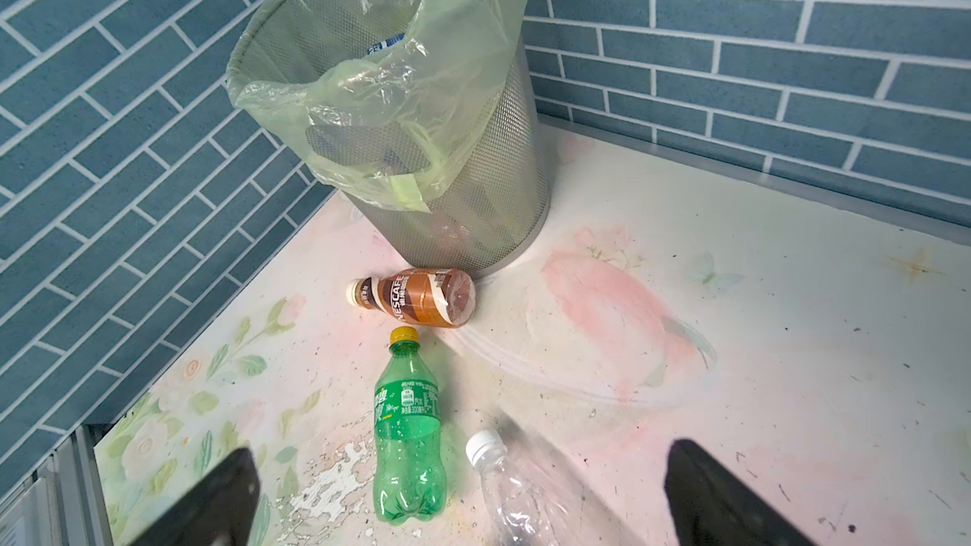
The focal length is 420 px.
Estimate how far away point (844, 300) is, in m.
0.355
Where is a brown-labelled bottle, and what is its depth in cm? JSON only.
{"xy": [428, 297], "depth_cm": 43.2}
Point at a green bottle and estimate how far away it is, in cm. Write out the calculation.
Pixel: (411, 475)
Edges: (374, 425), (440, 425)
Apparent size = 440 - 374 = 66 px
Physical size ≈ 6.0 cm
Depth = focal length * physical size / apparent size = 420 * 6.0 / 66 = 38.2 cm
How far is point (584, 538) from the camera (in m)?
0.327
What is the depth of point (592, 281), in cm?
44.5
